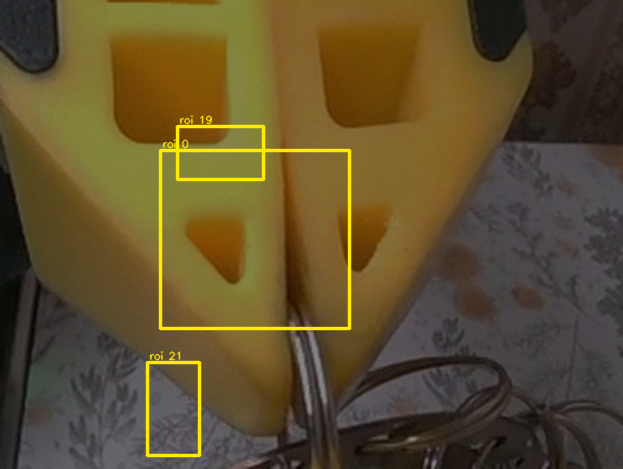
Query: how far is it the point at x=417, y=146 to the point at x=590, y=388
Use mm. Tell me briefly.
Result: Around 497 mm, point to point.
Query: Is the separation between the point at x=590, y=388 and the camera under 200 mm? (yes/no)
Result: no
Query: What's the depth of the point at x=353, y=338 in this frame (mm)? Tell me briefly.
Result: Depth: 78 mm.
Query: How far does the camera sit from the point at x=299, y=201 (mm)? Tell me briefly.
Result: Around 79 mm.
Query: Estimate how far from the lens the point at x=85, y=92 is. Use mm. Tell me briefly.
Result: That's 76 mm.
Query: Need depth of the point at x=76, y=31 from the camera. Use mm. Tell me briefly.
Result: Looks like 77 mm.
